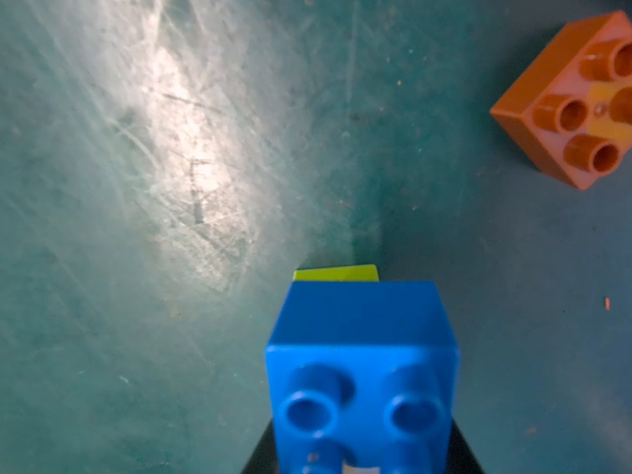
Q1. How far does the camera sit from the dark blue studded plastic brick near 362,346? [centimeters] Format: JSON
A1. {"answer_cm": 6.1}

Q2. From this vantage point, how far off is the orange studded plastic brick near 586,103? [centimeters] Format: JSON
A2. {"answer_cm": 7.0}

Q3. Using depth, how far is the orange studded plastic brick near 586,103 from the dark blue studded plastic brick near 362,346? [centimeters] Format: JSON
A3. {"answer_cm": 8.1}

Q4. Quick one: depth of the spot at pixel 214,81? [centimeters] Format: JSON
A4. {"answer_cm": 9.5}

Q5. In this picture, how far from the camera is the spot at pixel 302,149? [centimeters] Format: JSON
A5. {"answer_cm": 10.0}

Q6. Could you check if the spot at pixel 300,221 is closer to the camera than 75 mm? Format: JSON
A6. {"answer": false}

